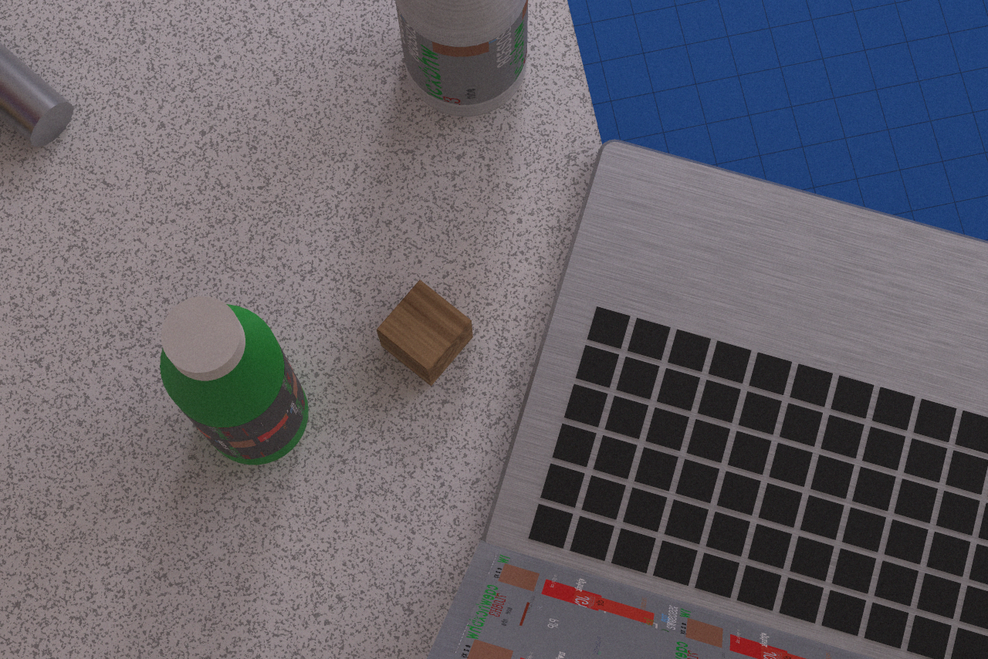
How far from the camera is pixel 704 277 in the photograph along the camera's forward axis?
772 mm

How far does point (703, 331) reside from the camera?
76.5 centimetres

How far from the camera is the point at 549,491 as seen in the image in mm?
746

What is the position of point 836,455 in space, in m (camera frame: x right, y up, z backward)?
(0.153, -0.056, -0.750)

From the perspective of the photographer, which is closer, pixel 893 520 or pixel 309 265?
pixel 893 520

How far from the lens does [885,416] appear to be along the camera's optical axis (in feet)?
2.470

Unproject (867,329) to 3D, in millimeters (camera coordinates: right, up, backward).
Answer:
(170, 0, -764)

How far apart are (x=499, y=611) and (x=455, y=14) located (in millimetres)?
250

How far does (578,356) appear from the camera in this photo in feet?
2.502

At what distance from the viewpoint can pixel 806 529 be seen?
29.14 inches

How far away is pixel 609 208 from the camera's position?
2.562 ft

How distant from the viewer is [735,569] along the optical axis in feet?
2.414

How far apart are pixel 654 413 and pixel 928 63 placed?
0.224 meters

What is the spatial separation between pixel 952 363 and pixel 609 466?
163 millimetres

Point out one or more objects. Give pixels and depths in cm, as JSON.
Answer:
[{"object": "bottle", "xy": [232, 380], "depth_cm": 65.1}]

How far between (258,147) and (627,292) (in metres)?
0.191
